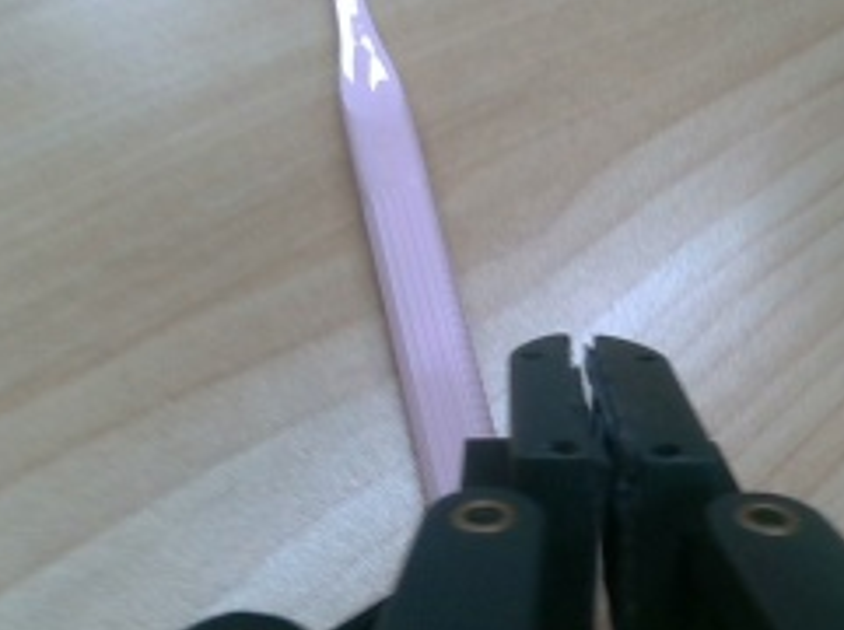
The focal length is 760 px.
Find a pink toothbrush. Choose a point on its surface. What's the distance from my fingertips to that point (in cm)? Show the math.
Where the fingertips would meet: at (601, 456), depth ≈ 11.2 cm
Pink toothbrush: at (404, 257), depth ≈ 12.9 cm
Ahead = object depth - fingertip depth = 12.9 - 11.2 = 1.7 cm
Right of the fingertips ≈ -3.2 cm
Down from the fingertips ≈ -3.3 cm
Distance = sqrt(ahead^2 + right^2 + down^2) = sqrt(1.7^2 + (-3.2)^2 + (-3.3)^2) = 4.9 cm
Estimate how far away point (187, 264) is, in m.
0.13
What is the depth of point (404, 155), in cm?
13.7
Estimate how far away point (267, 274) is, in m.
0.13
